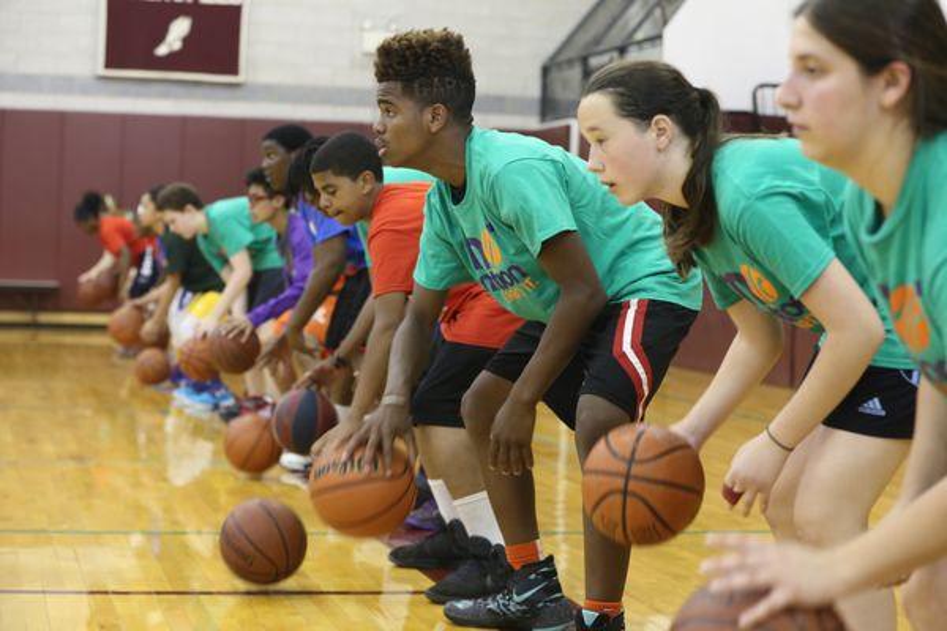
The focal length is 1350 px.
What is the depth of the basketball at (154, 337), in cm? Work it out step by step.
Edges: (140, 338), (169, 338)
Physical size ~ 23.2 cm
Size in the image = 169 - 140 = 29 px
Depth = focal length * physical size / size in the image = 1350 * 23.2 / 29 = 1080.0 cm
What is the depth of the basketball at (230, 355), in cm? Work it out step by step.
Edges: (207, 348), (261, 348)
Physical size ~ 30.6 cm
Size in the image = 261 - 207 = 54 px
Depth = focal length * physical size / size in the image = 1350 * 30.6 / 54 = 765.0 cm
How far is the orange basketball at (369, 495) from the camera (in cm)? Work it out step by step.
Edges: (308, 490), (416, 490)
Physical size ~ 30.2 cm
Size in the image = 416 - 308 = 108 px
Depth = focal length * physical size / size in the image = 1350 * 30.2 / 108 = 377.5 cm
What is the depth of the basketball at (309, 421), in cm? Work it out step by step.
Edges: (324, 394), (280, 445)
Physical size ~ 30.5 cm
Size in the image = sqrt((324 - 280)**2 + (445 - 394)**2) = 67 px
Depth = focal length * physical size / size in the image = 1350 * 30.5 / 67 = 614.6 cm
